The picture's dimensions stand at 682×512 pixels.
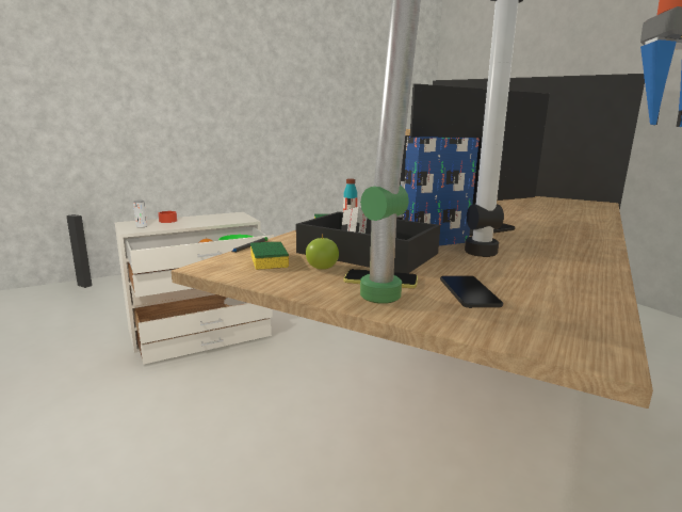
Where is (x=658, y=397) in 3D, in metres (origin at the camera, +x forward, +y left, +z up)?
(1.976, -1.412, -0.629)

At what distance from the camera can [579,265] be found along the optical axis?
41.60 inches

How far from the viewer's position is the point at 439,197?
3.805 feet

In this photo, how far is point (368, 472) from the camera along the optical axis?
1.522 meters

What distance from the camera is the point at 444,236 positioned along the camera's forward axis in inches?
47.31

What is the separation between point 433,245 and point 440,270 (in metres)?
0.104

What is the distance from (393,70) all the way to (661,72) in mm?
368

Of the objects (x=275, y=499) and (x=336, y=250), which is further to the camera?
(x=275, y=499)

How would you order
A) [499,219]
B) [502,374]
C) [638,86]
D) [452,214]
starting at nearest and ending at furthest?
[499,219], [452,214], [638,86], [502,374]

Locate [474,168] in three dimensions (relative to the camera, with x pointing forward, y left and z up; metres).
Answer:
(1.184, -0.357, 0.235)

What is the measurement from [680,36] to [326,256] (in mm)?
674

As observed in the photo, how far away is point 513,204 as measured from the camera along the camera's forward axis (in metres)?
1.880

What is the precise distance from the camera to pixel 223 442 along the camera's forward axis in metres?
1.652

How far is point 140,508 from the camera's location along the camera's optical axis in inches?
53.70

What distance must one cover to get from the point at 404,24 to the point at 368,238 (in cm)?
44.9

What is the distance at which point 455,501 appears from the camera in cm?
140.7
